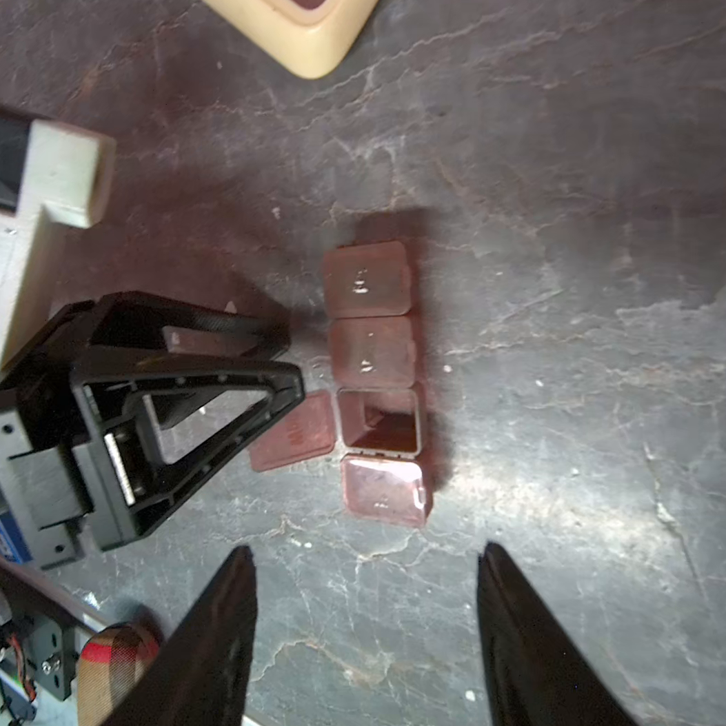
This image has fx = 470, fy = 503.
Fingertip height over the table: 122 millimeters
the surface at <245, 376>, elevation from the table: 60 millimeters
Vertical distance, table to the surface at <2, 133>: 112 millimeters
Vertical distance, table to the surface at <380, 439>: 18 millimeters
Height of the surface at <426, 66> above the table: 0 millimeters
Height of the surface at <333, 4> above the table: 24 millimeters
